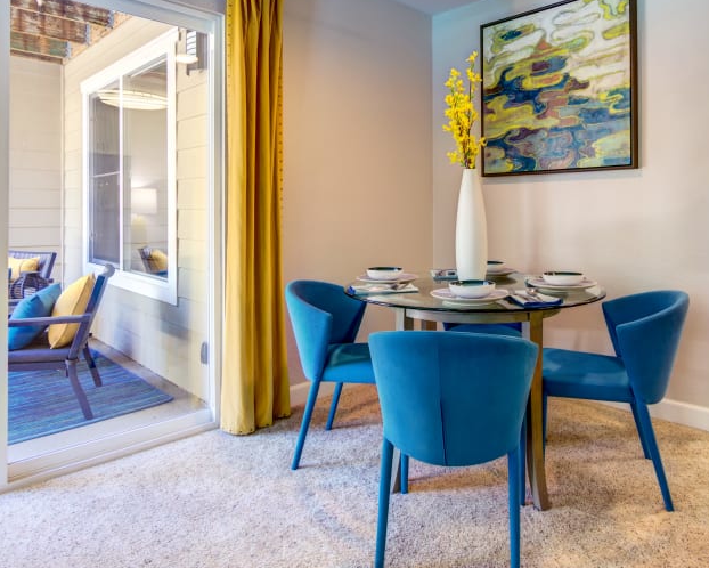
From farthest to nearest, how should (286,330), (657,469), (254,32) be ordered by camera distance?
(286,330), (254,32), (657,469)

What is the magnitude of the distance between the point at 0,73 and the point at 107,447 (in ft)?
5.52

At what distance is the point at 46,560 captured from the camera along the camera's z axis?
5.46 ft

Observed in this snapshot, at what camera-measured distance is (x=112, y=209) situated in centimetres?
343

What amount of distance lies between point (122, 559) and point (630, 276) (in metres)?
2.82

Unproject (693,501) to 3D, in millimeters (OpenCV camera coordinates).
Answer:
(1260, 801, 2163)

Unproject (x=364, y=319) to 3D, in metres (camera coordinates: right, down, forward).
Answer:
(0.04, 0.22, 3.45)

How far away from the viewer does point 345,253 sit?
3281mm

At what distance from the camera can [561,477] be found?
7.63ft

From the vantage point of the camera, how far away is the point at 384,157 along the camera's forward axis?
348cm

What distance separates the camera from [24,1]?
2179 mm

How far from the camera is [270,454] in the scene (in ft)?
8.04

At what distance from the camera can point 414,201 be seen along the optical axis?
3753 mm

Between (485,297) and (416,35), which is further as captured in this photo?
(416,35)

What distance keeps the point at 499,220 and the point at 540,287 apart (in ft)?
4.66

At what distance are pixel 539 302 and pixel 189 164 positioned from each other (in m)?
1.97

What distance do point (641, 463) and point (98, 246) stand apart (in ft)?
10.9

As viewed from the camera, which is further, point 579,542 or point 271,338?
point 271,338

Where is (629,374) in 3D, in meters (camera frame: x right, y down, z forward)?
(0.99, 0.32, 2.03)

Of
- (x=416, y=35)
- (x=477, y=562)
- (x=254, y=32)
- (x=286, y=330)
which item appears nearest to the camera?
(x=477, y=562)

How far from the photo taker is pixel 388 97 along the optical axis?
3447 millimetres

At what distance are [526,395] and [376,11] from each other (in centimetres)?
274

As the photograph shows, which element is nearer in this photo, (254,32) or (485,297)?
(485,297)
